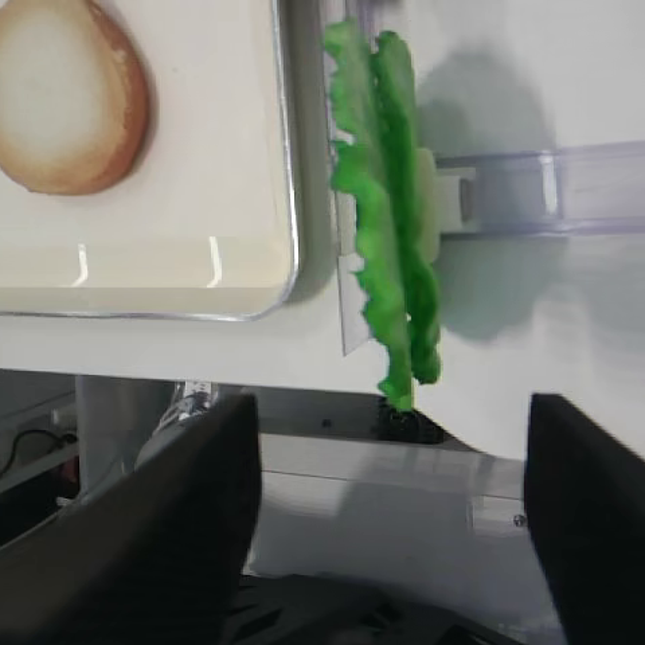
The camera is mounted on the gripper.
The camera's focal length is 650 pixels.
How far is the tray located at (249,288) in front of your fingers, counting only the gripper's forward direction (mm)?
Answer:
186 millimeters
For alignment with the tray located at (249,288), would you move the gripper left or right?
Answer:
left
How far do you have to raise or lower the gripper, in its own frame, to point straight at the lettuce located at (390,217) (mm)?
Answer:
29 millimeters up
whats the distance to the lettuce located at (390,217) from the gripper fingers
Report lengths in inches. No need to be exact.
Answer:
2 inches
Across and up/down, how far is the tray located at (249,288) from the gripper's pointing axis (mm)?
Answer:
67 millimeters left, 40 millimeters down
